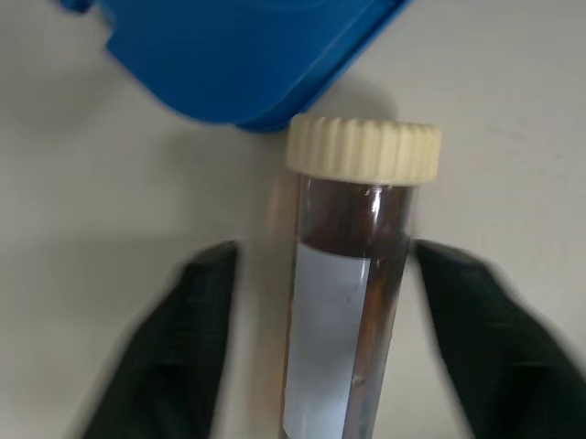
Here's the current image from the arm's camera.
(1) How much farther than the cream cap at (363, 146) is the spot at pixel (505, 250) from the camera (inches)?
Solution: around 1.1 inches
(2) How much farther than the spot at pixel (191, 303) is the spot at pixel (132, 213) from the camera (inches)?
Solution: around 1.3 inches
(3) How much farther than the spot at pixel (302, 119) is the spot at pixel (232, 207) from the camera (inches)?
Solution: around 1.0 inches
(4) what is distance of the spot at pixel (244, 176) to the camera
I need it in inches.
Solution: around 4.1 inches
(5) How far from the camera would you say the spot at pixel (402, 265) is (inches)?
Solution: around 3.7 inches
